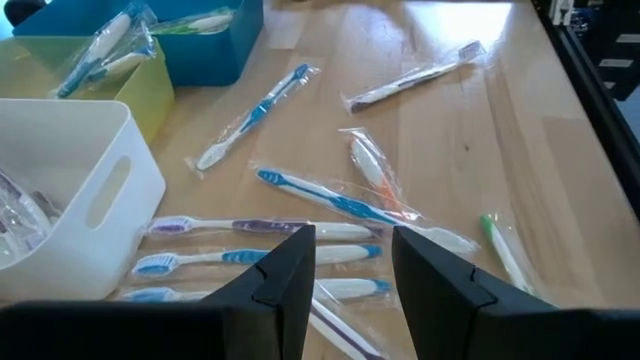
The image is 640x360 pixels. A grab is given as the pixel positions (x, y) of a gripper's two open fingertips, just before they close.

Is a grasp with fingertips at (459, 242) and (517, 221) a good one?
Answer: No

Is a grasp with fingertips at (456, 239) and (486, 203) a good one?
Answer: No

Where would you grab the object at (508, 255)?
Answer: [[484, 273], [512, 232]]

